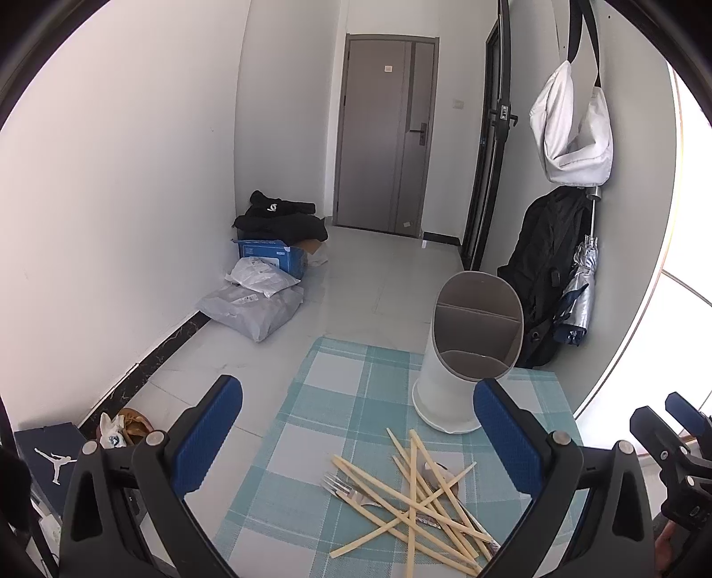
<question>How far are the point at [443, 470] and the point at [467, 254] from each other, in m? A rough figure will do.</question>
<answer>2.1</answer>
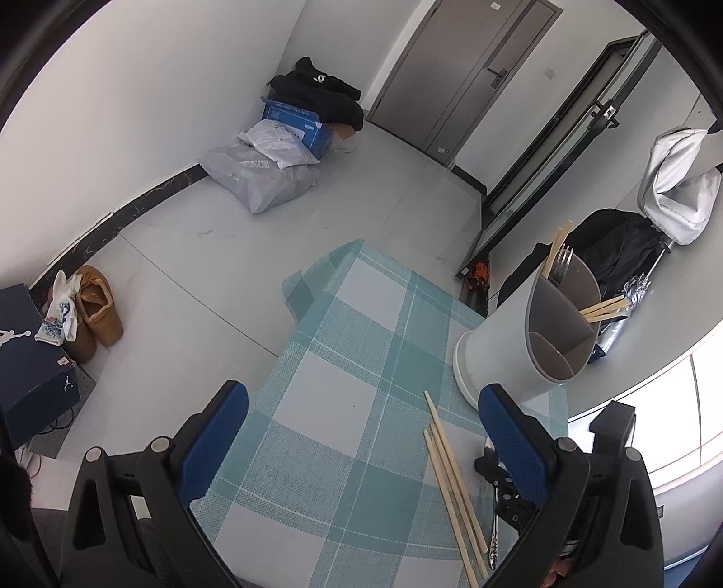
<question>How far are the point at [463, 425] and the point at [186, 149] from each other, in m? A rough figure will do.</question>
<answer>1.1</answer>
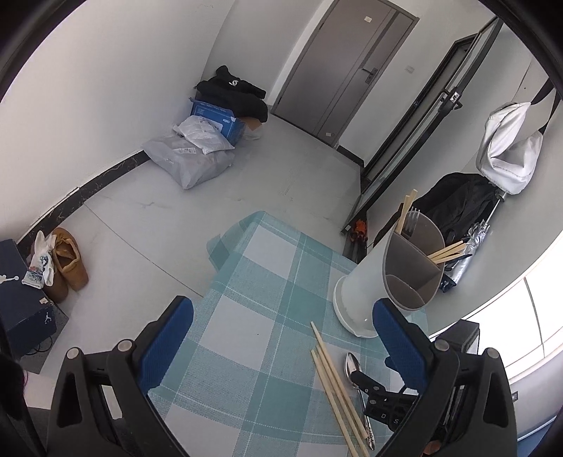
<question>How far are the point at [202, 70] and the point at [303, 65] from each other, in m? A rough figure will do.</question>
<answer>1.5</answer>
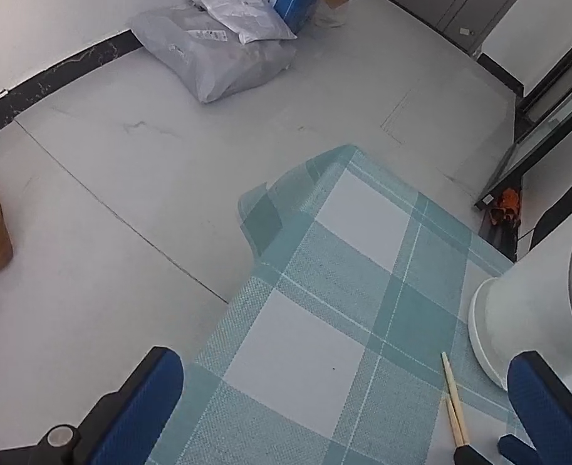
<question>How far are the point at [453, 332] and the point at [436, 71] from each other, in m? A rough figure will do.</question>
<answer>1.8</answer>
